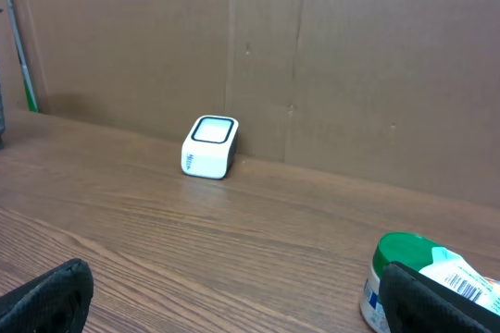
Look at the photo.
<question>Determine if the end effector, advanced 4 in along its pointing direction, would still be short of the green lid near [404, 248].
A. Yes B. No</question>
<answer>A</answer>
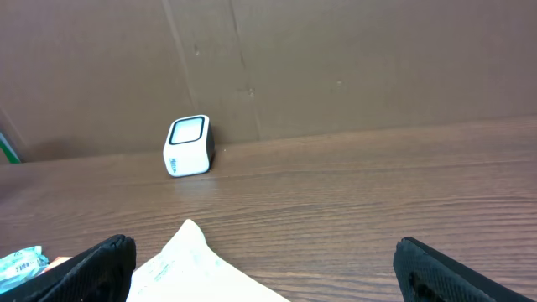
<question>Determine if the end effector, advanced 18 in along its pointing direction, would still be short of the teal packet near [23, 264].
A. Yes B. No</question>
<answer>B</answer>
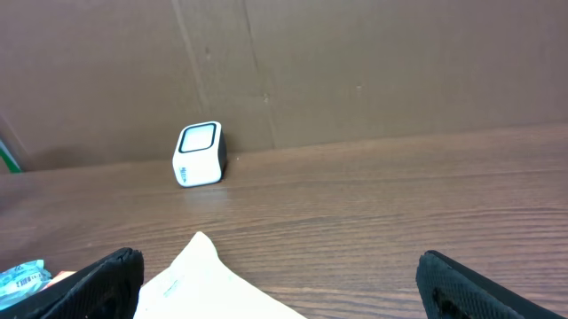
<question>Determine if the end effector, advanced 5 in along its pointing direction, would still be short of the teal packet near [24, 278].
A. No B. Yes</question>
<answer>B</answer>
